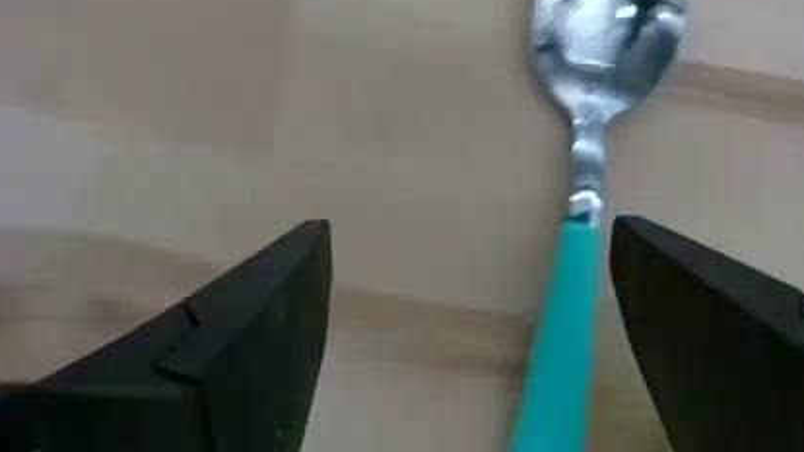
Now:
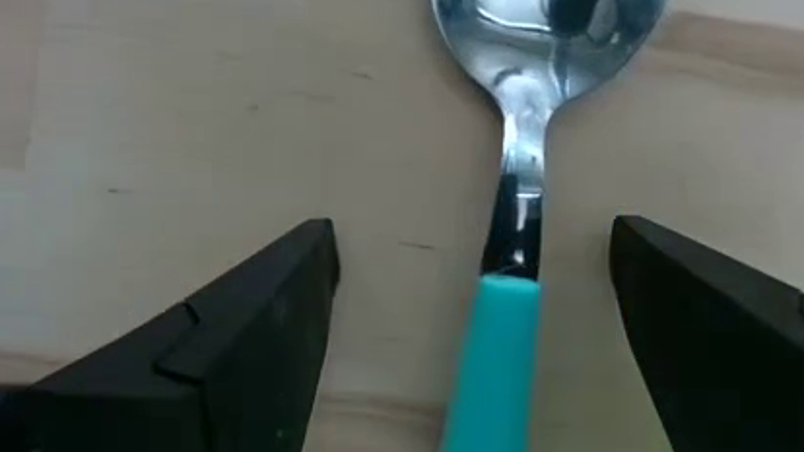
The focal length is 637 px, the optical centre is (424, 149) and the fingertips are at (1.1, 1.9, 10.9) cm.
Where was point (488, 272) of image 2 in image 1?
[566, 221]
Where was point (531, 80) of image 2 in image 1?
[592, 98]
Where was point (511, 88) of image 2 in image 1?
[579, 103]
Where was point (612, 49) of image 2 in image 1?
[646, 78]
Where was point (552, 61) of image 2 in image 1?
[606, 85]
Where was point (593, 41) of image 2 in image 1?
[633, 73]
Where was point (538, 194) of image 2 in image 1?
[596, 179]
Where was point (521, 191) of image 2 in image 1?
[583, 176]
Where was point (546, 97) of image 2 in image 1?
[603, 110]
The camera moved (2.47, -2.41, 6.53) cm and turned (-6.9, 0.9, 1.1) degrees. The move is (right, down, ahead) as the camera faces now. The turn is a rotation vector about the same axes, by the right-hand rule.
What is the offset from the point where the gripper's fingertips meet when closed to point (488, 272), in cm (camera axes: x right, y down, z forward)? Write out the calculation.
Same point in image 1: (566, 221)
Lens distortion: small
With the camera's turn undone = (566, 221) rotated by (6.9, -0.9, -1.1) degrees = (555, 141)
Parallax in y = 141 - 272 = -131 px
Pixels from centre = 141 - 149 = -8 px
Depth = (focal length · move down - pixels from centre · move ahead) / parallax = (637 · (-2.41) - (-8) · 6.53) / (-131) = (-1535.17 - (-52.24)) / (-131) = -1482.93 / (-131) = 11.3 cm
Right of the camera = (x - centre x) · depth / focal length = (488 - 424) · 11.3 / 637 = 1.1 cm
Down from the camera = (y - centre y) · depth / focal length = (272 - 149) · 11.3 / 637 = 2.2 cm
From the fingertips = (right, down, depth) - fingertips = (1.1, 2.2, 11.3) - (1.1, 1.9, 10.9) = (0.0, 0.3, 0.4) cm
Between the fingers? yes
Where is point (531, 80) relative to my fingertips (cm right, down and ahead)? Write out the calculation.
Same point in image 1: (592, 98)
Lens distortion: small
With the camera's turn undone = (592, 98) rotated by (6.9, -0.9, -1.1) degrees = (582, 17)
Parallax in y = 17 - 80 = -63 px
Pixels from centre = 17 - 149 = -132 px
Depth = (focal length · move down - pixels from centre · move ahead) / parallax = (637 · (-2.41) - (-132) · 6.53) / (-63) = (-1535.17 - (-861.96)) / (-63) = -673.21 / (-63) = 10.7 cm
Right of the camera = (x - centre x) · depth / focal length = (531 - 424) · 10.7 / 637 = 1.8 cm
Down from the camera = (y - centre y) · depth / focal length = (80 - 149) · 10.7 / 637 = -1.2 cm
From the fingertips = (right, down, depth) - fingertips = (1.8, -1.2, 10.7) - (1.1, 1.9, 10.9) = (0.7, -3.1, -0.2) cm
Between the fingers? no
